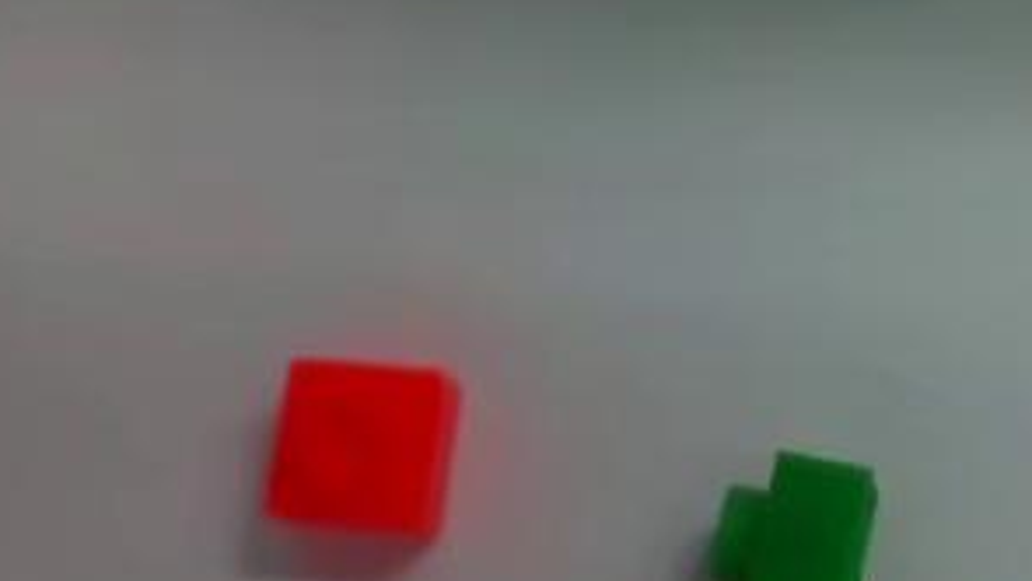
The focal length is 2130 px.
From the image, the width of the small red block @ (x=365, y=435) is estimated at 1.7 cm.
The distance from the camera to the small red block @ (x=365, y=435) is 21.3 cm.
